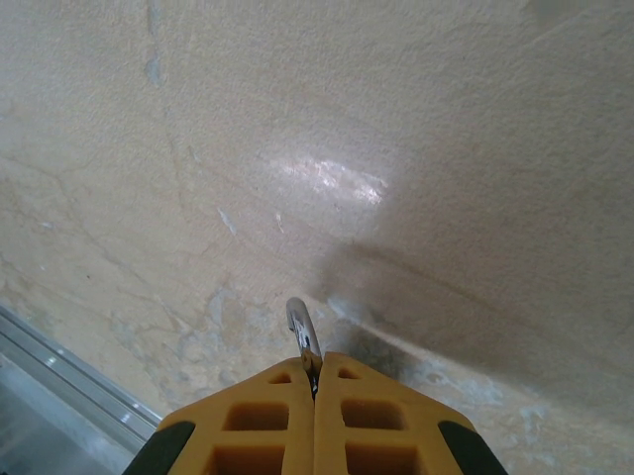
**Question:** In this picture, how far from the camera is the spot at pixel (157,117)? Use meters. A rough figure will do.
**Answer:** around 0.11 m

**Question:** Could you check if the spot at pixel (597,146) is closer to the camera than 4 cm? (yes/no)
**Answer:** no

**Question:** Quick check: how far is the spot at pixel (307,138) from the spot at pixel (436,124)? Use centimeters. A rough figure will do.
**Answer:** around 3 cm

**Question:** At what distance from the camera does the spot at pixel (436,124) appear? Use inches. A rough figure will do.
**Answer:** around 3 in

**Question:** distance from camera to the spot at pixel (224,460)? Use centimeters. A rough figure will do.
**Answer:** around 6 cm

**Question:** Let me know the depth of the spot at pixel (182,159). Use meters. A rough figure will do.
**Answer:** around 0.11 m

